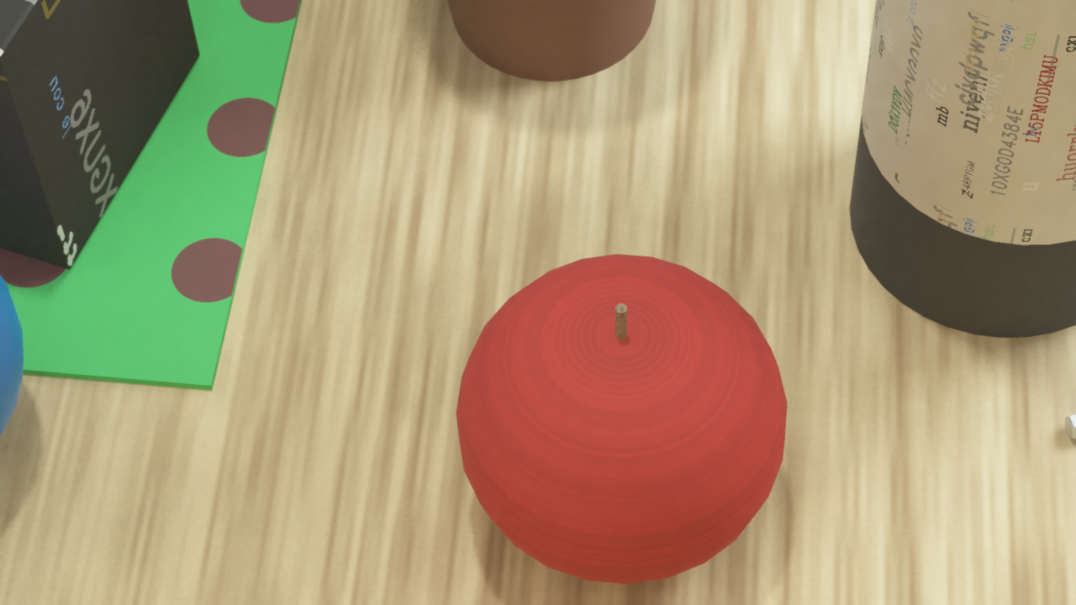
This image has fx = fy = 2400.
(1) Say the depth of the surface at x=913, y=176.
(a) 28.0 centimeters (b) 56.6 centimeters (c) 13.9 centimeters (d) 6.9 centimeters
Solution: b
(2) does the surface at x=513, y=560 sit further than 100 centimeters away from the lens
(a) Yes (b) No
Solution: b
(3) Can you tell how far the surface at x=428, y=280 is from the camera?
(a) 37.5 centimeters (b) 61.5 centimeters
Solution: b
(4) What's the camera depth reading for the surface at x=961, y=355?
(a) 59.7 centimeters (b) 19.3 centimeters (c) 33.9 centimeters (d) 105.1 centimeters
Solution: a
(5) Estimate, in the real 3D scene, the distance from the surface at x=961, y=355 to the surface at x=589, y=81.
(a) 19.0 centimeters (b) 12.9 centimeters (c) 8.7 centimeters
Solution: b
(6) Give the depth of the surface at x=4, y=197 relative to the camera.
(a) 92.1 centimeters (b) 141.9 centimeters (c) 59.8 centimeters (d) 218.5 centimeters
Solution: c
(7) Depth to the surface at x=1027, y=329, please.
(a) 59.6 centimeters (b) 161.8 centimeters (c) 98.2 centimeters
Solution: a
